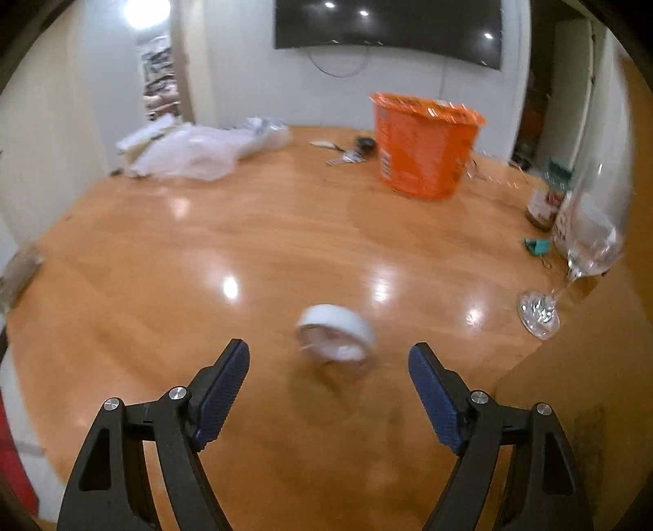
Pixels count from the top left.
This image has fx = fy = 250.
Estimate the true distance between pixel (271,288) and pixel (222,185). Reply in plain English.
Answer: Pixel (271,288) and pixel (222,185) sit about 20.7 cm from each other.
What is the depth value of pixel (271,288)? Reply in plain English.
Answer: Pixel (271,288) lies at roughly 18.3 cm from the camera.
Does pixel (222,185) lie beyond 14 cm of the camera?
Answer: yes
